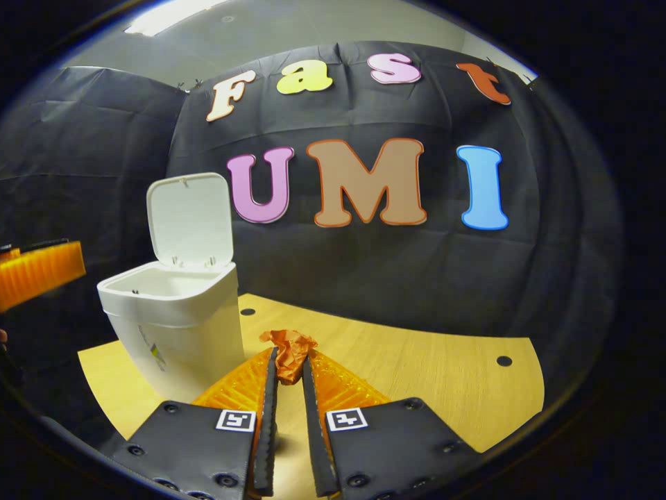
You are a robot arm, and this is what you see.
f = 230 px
**Question:** How far is the table seen at (439,360) from where the picture was taken? Report lengths in mm. Roughly is fine. Don't use digits.
**Answer:** four hundred sixty-seven millimetres

**Question:** camera distance: the crumpled paper seen at (288,351) less than the point at (276,172)?
**Answer:** yes

**Question:** Distance, the garbage bin seen at (171,326) to the crumpled paper seen at (288,351)? Report lengths in mm. Roughly is fine. Don't use digits.
**Answer:** one hundred eighty-seven millimetres

